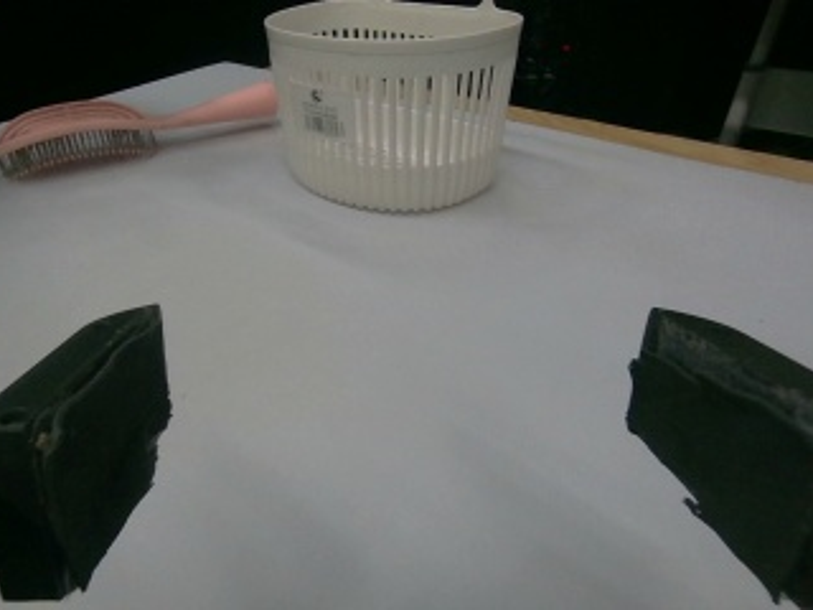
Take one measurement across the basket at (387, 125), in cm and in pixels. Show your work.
Actual size ≈ 13.8 cm
Opposite edges: (278, 105), (506, 105)
Apparent size = 506 - 278 = 228 px
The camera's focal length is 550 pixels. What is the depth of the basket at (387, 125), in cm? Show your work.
Distance = focal length × actual size / apparent size = 550 × 13.8 / 228 = 33.3 cm
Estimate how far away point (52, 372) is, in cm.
6.9
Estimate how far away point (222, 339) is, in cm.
25.5
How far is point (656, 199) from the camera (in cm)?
34.5
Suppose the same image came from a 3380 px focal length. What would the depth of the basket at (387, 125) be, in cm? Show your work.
Distance = focal length × actual size / apparent size = 3380 × 13.8 / 228 = 204.6 cm
